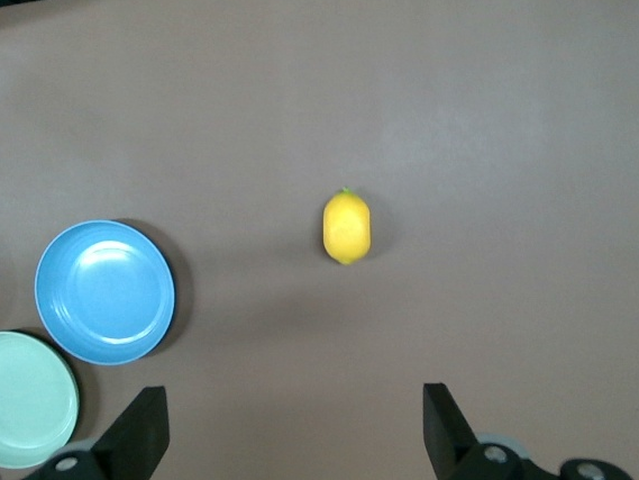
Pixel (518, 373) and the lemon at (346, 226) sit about 306 mm from each other.
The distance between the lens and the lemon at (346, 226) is 514 mm.
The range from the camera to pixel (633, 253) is 538 mm.
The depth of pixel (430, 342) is 579 mm.
